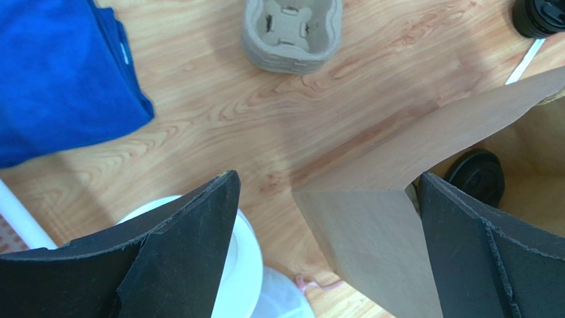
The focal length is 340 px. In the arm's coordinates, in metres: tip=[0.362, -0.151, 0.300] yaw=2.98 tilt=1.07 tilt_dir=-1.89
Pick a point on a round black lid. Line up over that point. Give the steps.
Round black lid: at (478, 176)
Going straight down, the gripper lands at: (261, 192)
Error right in the picture ≈ 0.220 m
Error up in the picture ≈ 0.019 m
Picture right, in the arm's axes = (cos(yaw), sin(yaw)) = (cos(2.98), sin(2.98)) = (-0.987, 0.161)
Picture up, in the arm's axes = (-sin(yaw), cos(yaw)) = (-0.161, -0.987)
Move = error right · picture right + error up · picture up = 0.220 · (-0.987, 0.161) + 0.019 · (-0.161, -0.987) = (-0.220, 0.017) m
Target = tip + move = (0.362, -0.151) + (-0.220, 0.017) = (0.142, -0.134) m
Distance to move = √((-0.220)² + 0.017²) = 0.221 m
Lined up before moving (within 0.02 m)? 0.221 ≥ 0.02, so no
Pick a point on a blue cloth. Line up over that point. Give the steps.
Blue cloth: at (50, 103)
Going straight down, the gripper lands at: (261, 192)
Error right in the picture ≈ -0.217 m
Error up in the picture ≈ 0.082 m
Picture right, in the arm's axes = (cos(yaw), sin(yaw)) = (cos(2.98), sin(2.98)) = (-0.987, 0.161)
Picture up, in the arm's axes = (-sin(yaw), cos(yaw)) = (-0.161, -0.987)
Move = error right · picture right + error up · picture up = -0.217 · (-0.987, 0.161) + 0.082 · (-0.161, -0.987) = (0.201, -0.116) m
Target = tip + move = (0.362, -0.151) + (0.201, -0.116) = (0.563, -0.267) m
Distance to move = √(0.201² + (-0.116)²) = 0.232 m
Lined up before moving (within 0.02 m)? 0.232 ≥ 0.02, so no
